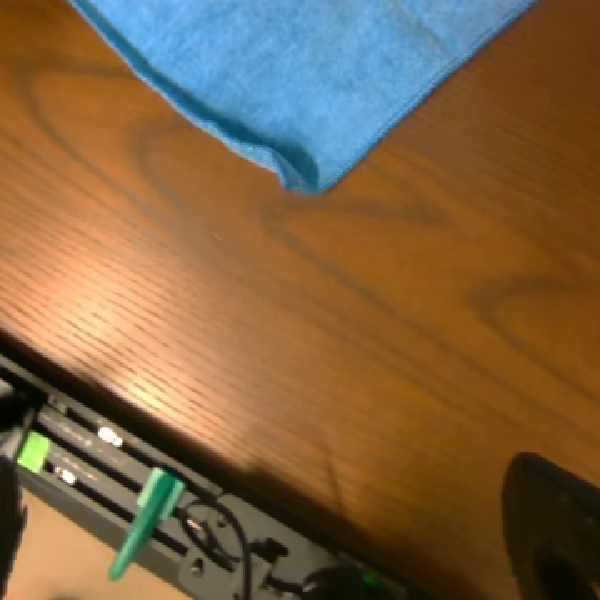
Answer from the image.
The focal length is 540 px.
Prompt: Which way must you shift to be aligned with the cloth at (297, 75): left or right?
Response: right

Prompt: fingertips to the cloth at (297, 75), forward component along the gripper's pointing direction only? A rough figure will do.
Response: 28 centimeters

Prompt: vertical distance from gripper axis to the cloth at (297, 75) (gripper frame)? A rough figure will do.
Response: up 6 centimeters

